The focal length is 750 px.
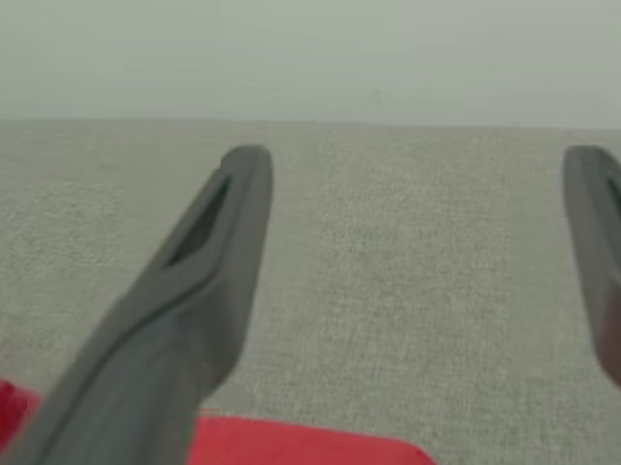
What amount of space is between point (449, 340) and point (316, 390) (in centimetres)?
5.7

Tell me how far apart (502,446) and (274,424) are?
0.079 m

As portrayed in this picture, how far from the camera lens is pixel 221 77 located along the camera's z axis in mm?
748

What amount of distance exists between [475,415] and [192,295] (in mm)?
212

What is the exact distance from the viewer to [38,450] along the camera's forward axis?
2.79 inches

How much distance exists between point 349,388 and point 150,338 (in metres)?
0.221

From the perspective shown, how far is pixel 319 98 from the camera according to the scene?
0.731 metres

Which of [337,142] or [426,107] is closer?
[337,142]

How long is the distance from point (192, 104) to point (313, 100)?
129mm

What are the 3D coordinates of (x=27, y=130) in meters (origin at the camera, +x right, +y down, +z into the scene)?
(-0.207, -0.077, 0.571)

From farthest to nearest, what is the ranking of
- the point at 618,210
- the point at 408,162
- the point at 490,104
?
the point at 490,104, the point at 408,162, the point at 618,210

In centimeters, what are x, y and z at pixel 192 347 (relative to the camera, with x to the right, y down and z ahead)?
(-1.2, 1.2, 8.4)

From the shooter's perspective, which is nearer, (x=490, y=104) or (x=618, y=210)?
(x=618, y=210)

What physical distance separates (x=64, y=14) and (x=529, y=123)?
477 mm

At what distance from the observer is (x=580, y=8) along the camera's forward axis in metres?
0.617

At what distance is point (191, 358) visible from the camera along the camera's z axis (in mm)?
84

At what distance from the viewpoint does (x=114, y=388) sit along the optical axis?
0.076 meters

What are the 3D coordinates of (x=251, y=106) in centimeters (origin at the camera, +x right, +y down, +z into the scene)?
(-6.0, -12.9, 75.6)

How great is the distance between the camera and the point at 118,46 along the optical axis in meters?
0.760

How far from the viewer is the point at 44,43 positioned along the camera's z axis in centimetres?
78.2

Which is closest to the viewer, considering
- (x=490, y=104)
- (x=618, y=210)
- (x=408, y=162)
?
(x=618, y=210)

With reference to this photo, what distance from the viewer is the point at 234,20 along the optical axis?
71.1 centimetres

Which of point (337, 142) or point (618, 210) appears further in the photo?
point (337, 142)
